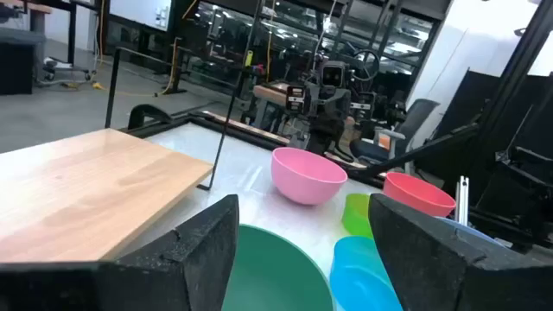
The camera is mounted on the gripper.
To reach the dark green bowl at (276, 268), the hand has to go left.
Counting only the direction the gripper points, the dark green bowl at (276, 268) is ahead of the jaw tips by 13.7 cm.
The gripper's vertical error to the dark green bowl at (276, 268), expressed in its own frame, is 15.1 cm down.
